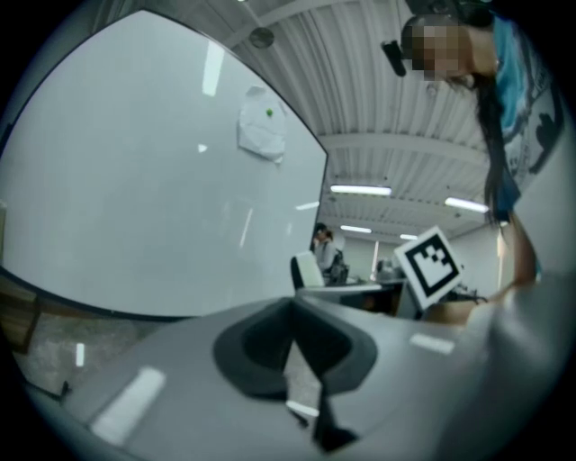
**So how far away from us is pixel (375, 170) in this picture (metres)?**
Pixel (375, 170) lies at roughly 2.320 m from the camera.

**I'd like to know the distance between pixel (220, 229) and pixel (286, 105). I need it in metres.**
The Euclidean distance from pixel (220, 229) to pixel (286, 105) measures 0.617 m.

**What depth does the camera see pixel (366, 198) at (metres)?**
From where the picture was taken, pixel (366, 198) is about 3.260 m away.

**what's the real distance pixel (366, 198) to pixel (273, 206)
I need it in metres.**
The distance from pixel (366, 198) to pixel (273, 206) is 3.547 m.

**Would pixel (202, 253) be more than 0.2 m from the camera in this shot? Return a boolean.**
true

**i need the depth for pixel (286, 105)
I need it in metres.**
Pixel (286, 105) sits 0.498 m from the camera.

